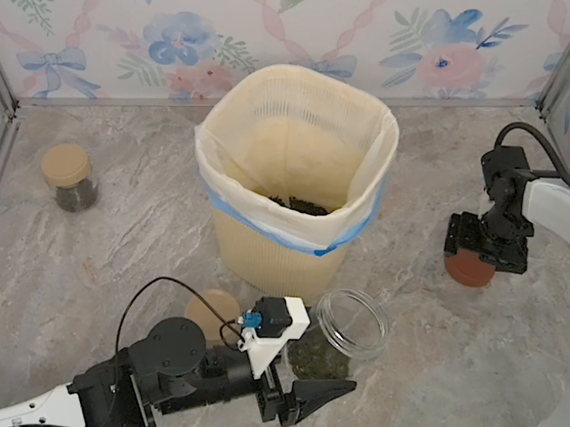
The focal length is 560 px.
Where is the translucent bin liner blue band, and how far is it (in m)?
(298, 165), 0.997 m
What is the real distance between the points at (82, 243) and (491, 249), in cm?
68.7
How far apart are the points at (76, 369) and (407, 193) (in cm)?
66.7
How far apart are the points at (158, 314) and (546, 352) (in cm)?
62.5
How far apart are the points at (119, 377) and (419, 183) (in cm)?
72.5
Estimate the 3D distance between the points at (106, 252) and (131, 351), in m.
0.499
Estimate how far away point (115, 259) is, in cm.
99.3
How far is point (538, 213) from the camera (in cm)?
70.8
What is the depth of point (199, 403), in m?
0.584
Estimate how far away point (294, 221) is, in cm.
70.3
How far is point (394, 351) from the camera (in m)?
0.894
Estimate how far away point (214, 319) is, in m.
0.555
